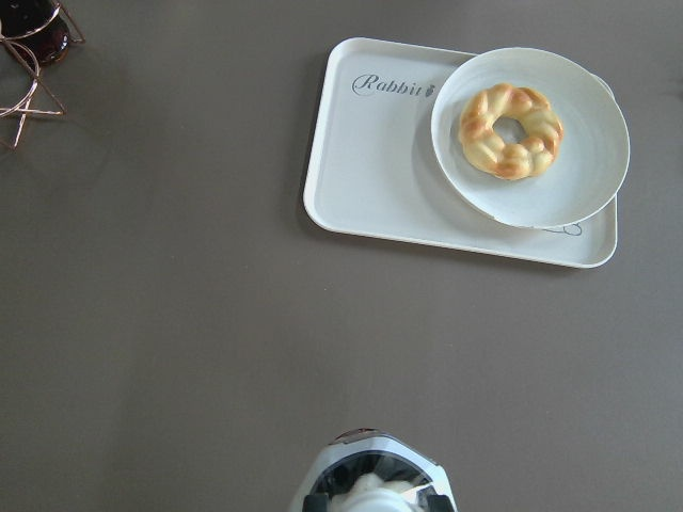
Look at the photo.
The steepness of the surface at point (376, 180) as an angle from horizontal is 0 degrees.
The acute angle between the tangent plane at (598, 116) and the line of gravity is 53 degrees.
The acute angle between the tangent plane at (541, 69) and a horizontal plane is 44 degrees.
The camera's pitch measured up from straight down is 17 degrees.
